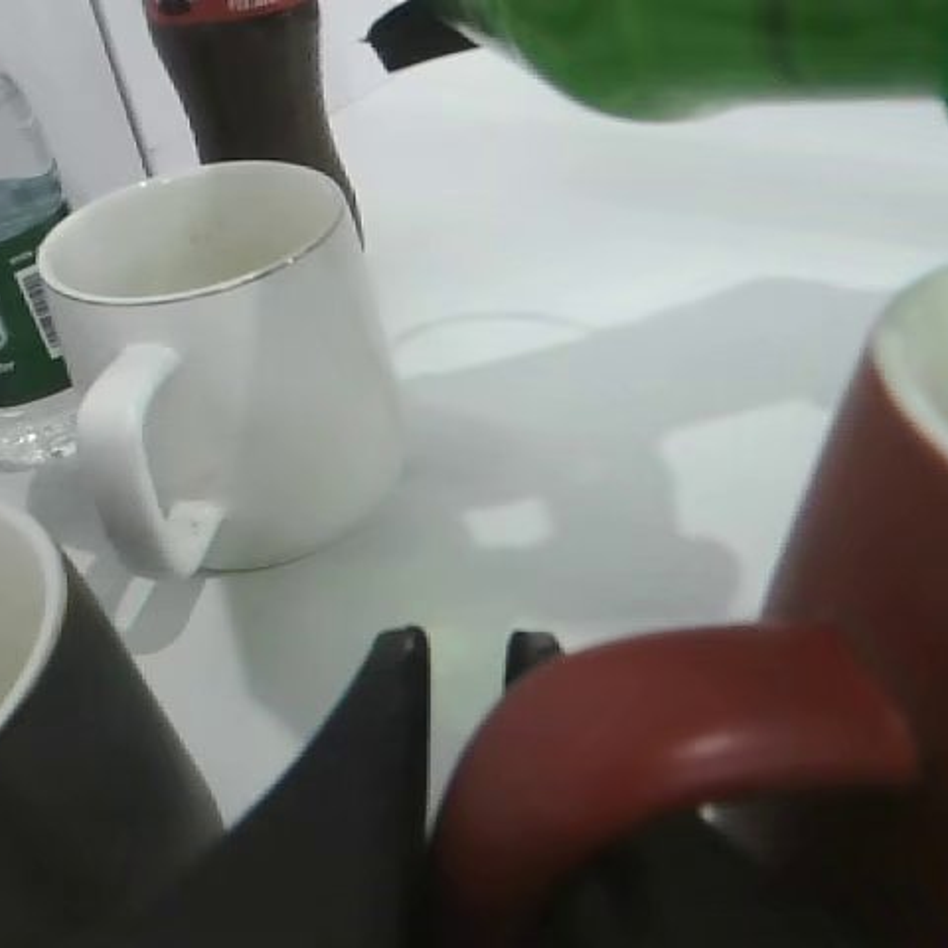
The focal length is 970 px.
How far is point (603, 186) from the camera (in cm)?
45.0
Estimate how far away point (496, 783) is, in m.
0.07
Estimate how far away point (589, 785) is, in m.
0.07
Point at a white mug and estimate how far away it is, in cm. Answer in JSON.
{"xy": [226, 354], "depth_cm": 23.5}
